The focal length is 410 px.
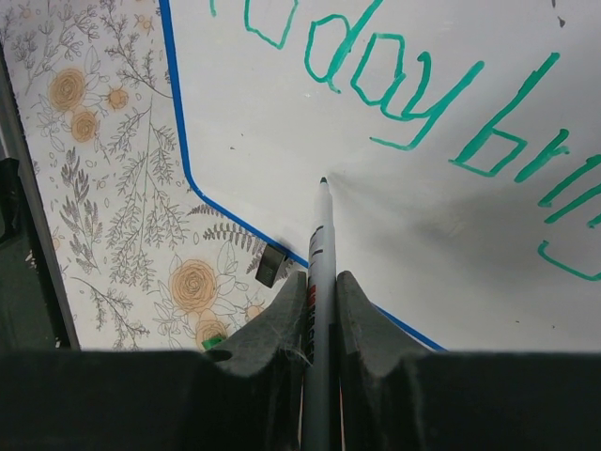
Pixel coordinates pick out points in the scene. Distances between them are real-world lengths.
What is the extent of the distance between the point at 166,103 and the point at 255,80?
0.575 feet

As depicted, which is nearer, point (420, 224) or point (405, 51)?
point (405, 51)

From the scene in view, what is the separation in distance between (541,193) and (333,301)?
3.32 inches

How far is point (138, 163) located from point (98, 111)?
6.5 cm

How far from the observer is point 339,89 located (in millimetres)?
163

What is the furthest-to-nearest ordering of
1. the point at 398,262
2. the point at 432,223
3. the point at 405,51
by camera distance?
the point at 398,262 → the point at 432,223 → the point at 405,51

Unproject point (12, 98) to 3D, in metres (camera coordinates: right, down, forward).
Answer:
(-0.268, -0.119, 0.393)

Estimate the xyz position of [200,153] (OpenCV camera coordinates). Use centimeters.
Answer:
(-6.2, -4.4, 25.6)

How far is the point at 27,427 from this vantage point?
0.103 ft

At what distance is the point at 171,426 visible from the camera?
0.031 metres

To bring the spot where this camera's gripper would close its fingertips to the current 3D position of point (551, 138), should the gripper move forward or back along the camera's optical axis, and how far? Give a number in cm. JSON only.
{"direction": "back", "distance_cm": 2.3}

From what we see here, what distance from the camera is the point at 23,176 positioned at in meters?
0.375

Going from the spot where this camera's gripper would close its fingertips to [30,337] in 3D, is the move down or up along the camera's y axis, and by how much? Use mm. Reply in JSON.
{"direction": "down", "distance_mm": 74}

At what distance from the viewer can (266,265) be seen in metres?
0.258

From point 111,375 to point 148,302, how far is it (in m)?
0.309

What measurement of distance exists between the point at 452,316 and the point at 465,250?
49 mm

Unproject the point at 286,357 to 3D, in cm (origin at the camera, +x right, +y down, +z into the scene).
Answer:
(-0.3, 2.5, 7.8)

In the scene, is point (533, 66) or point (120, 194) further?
point (120, 194)

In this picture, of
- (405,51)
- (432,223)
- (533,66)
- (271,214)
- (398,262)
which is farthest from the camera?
(271,214)

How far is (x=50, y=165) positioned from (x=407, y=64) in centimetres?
34.2

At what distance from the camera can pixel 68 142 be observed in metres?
0.364

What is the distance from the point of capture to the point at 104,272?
0.337 m

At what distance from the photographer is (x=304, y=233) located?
0.243 meters

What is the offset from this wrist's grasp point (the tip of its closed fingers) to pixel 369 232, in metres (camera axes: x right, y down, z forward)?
(0.027, -0.016, 0.058)

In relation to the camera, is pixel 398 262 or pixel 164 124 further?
pixel 164 124

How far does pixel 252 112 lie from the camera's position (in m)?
0.203

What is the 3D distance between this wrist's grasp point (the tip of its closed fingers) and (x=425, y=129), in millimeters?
69
